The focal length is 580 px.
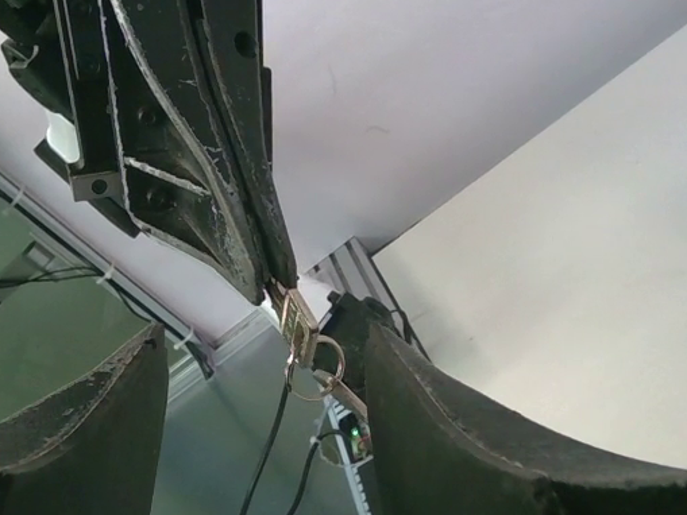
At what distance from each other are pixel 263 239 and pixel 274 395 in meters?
0.616

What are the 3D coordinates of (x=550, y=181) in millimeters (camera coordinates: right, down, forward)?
(242, -91, 728)

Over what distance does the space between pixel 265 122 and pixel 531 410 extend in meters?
0.443

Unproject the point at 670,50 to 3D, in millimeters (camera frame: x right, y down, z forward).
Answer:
(393, -252, 760)

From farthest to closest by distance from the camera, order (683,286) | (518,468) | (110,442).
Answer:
1. (683,286)
2. (110,442)
3. (518,468)

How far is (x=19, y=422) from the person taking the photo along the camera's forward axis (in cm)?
8.1

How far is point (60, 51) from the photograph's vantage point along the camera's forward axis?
11.24 inches

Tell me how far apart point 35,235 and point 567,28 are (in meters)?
0.756

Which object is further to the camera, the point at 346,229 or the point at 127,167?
the point at 346,229

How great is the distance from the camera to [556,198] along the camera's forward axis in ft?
2.302

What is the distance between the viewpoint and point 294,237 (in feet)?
2.876

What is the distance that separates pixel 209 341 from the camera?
35.69 inches

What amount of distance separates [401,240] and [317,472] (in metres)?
0.339

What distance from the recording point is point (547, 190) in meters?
0.718

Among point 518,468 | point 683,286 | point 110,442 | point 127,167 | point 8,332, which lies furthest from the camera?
point 8,332

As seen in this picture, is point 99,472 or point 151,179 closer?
point 99,472

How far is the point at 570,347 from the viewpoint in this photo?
562 mm

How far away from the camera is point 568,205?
2.244 ft

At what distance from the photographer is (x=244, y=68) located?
181mm

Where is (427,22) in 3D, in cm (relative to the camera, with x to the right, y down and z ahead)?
(10.3, -29.7, 75.7)

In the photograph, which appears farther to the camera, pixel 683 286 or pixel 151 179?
pixel 683 286

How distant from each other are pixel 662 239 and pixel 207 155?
53.8 cm

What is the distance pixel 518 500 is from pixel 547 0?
0.837 meters
